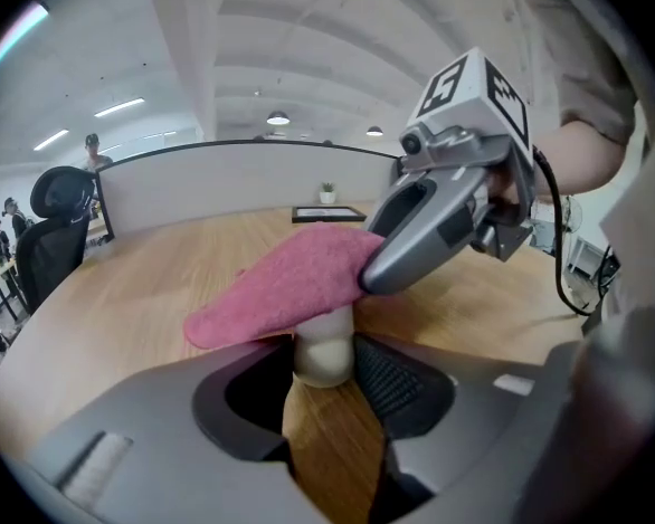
**Question:** the depth at the pale round handle? Reply in plain English. Not visible? Then just say 'NOT_FOUND'.
**Answer:** From the viewpoint of this photo, the pale round handle is 9.9 centimeters away.

